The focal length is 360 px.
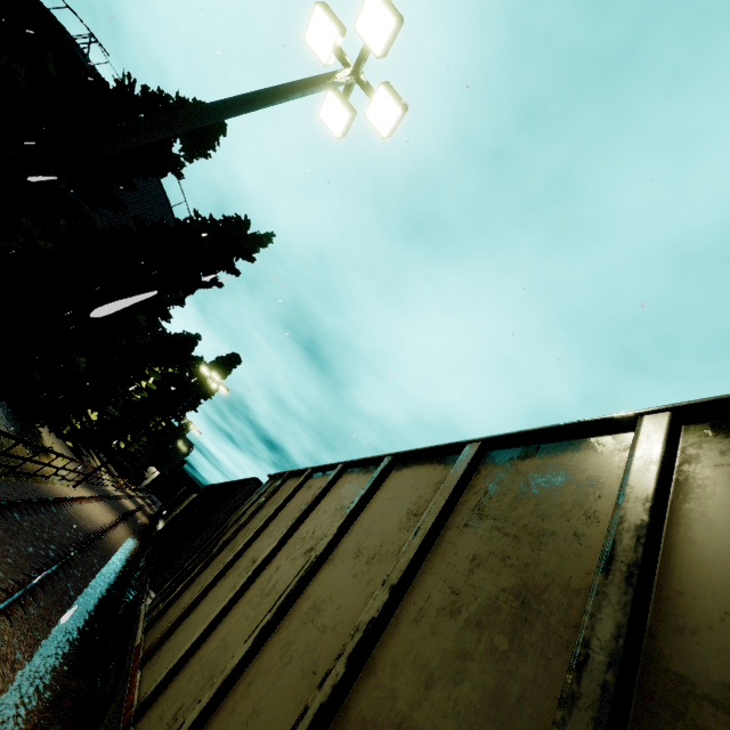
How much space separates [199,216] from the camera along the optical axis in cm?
1738

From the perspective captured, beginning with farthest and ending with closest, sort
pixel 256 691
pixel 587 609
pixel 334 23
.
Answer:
pixel 334 23, pixel 256 691, pixel 587 609

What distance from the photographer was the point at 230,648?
2.90 m

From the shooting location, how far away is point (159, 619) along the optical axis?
500 cm

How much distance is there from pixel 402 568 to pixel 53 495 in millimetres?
18941

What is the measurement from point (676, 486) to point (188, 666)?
3900 millimetres

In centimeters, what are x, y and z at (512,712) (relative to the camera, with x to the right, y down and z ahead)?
(48, 113, 119)

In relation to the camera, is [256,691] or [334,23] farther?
[334,23]

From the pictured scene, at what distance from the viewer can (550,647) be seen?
1270mm

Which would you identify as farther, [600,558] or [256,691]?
[256,691]

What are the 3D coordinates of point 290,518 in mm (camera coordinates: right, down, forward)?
(-925, 1900, 4520)

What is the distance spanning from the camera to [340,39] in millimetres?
6848

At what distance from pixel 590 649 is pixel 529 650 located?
0.89 ft

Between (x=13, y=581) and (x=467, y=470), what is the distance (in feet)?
31.1

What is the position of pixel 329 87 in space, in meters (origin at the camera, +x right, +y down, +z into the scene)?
(-0.65, -5.04, 6.62)

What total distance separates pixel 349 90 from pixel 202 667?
357 inches

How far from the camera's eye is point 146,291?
50.9 feet

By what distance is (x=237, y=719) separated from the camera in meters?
2.14

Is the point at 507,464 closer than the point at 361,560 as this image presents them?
Yes

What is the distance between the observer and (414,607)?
6.13 ft

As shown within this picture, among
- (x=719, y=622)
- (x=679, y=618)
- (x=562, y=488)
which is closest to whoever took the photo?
(x=719, y=622)

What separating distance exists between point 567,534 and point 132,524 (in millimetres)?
35040

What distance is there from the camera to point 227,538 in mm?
5680
